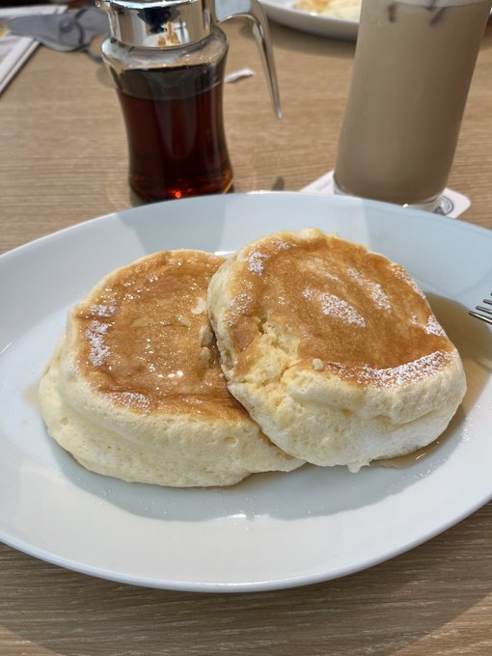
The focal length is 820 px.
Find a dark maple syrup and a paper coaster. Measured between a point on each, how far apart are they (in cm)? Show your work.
Dark maple syrup: at (176, 131), depth ≈ 45.9 cm
Paper coaster: at (446, 200), depth ≈ 49.4 cm
Difference in the image plane ≈ 16.3 cm
Depth difference = 49.4 - 45.9 = 3.5 cm
Distance = √(difference in the image plane² + depth difference²) = √(16.3² + 3.5²) = 16.7 cm
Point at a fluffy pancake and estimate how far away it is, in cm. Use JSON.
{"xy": [151, 382], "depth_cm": 34.0}
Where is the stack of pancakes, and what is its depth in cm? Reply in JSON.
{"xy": [254, 369], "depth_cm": 33.2}
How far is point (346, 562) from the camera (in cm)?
29.8
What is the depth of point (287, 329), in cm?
34.0
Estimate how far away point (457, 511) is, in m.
0.31
